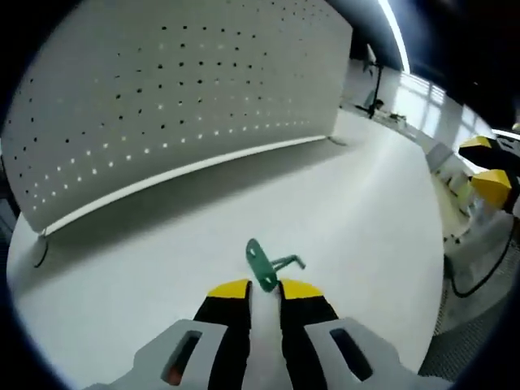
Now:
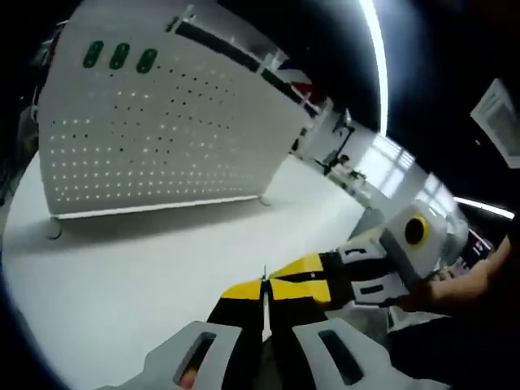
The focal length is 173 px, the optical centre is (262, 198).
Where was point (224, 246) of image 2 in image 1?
[323, 204]
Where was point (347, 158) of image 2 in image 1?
[381, 102]
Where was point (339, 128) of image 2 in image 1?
[368, 67]
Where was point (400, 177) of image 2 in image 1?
[437, 113]
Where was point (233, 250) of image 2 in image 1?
[339, 207]
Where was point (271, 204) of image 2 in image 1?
[346, 143]
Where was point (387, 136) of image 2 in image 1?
[411, 72]
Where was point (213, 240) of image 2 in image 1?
[301, 197]
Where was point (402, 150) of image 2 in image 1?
[431, 85]
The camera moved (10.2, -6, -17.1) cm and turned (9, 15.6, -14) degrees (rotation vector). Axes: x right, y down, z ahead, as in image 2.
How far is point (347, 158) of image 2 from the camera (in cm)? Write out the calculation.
Match in image 1: (381, 102)
Lens distortion: too large to triangulate
Depth by eye ≈ 433.3 cm
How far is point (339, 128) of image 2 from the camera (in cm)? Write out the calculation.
Match in image 1: (368, 67)
Lens distortion: too large to triangulate
Depth by eye ≈ 187.2 cm
